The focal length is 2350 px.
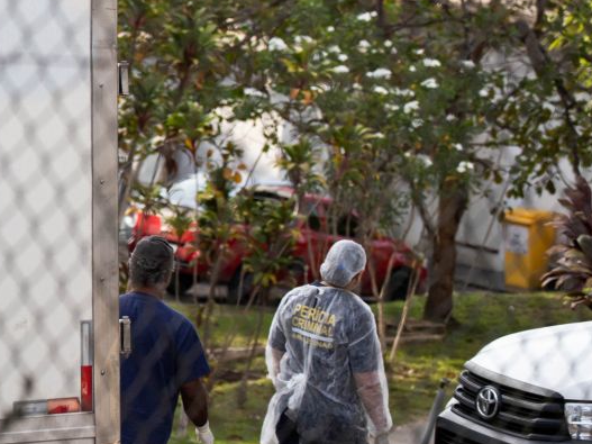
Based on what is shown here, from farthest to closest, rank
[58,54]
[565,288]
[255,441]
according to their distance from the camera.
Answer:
[565,288]
[255,441]
[58,54]

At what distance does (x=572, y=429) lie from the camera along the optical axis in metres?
9.76

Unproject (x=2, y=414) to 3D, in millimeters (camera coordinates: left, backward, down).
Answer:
(820, -6564, 537)

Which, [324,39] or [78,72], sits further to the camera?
[324,39]

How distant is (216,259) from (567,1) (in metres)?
4.19

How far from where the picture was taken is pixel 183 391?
984 cm

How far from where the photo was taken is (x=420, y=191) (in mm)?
19408

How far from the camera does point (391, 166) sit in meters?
19.1

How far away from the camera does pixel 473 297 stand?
26075 mm

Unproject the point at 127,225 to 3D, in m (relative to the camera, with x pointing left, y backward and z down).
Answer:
(1.62, -22.54, 0.03)

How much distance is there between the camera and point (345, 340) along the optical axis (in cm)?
1075

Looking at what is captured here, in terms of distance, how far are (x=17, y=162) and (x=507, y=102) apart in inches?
584

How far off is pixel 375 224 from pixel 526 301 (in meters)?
5.79

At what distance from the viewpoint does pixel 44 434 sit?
658cm

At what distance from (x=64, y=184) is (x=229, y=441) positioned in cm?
964

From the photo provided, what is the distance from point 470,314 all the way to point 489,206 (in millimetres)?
1159

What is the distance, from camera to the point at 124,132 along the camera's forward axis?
17.2 meters

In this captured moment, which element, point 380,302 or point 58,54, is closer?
point 58,54

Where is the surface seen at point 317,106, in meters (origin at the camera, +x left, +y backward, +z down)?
(-0.16, -18.14, -0.89)

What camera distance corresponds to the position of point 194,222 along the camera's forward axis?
57.5 ft

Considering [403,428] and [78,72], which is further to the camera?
[403,428]

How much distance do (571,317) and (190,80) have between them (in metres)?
6.53

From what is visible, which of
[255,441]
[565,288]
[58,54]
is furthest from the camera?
[565,288]
